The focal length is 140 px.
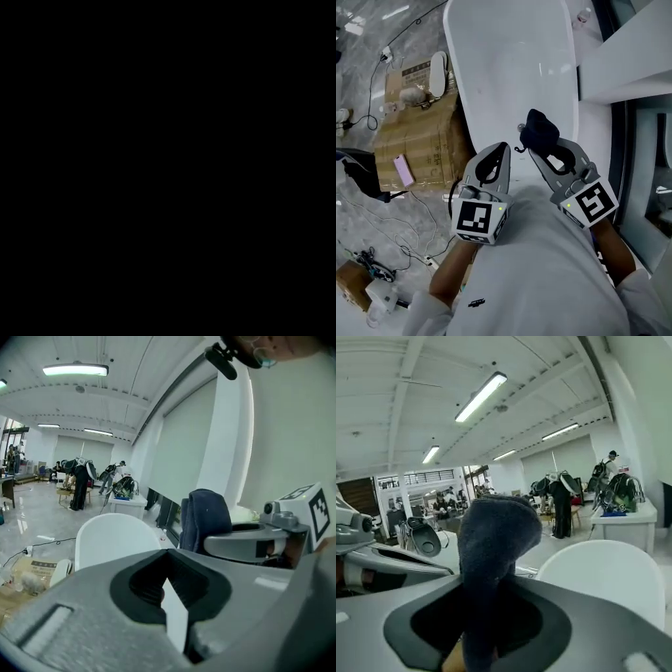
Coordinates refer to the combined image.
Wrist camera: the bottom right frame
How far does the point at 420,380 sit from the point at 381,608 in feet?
7.20

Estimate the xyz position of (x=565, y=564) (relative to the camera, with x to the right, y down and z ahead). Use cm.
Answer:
(43.8, 41.9, 93.2)

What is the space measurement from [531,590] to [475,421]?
11.772 ft

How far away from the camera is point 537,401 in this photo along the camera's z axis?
2682 mm

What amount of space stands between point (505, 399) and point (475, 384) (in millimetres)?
774

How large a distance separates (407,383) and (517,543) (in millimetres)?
2197

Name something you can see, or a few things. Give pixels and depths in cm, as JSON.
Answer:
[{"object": "dark blue cloth", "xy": [498, 535], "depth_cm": 8.7}]

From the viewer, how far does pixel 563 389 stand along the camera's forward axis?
2.38m

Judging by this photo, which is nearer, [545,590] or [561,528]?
[545,590]

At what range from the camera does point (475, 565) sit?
0.08 metres

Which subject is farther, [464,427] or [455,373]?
[464,427]

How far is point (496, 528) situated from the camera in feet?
0.29

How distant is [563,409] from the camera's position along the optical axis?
3220mm

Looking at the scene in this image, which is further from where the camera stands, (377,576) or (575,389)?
(575,389)

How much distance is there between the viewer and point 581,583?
0.87m

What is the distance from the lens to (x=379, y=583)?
0.09 m

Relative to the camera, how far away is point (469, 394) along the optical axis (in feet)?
6.62

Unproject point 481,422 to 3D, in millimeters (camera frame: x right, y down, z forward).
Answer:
(-481, -1939, 3080)
